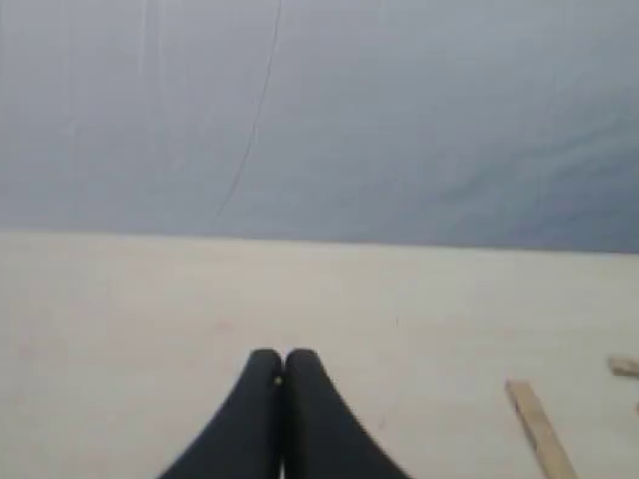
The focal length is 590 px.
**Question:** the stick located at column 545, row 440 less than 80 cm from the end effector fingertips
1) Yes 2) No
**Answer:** 1

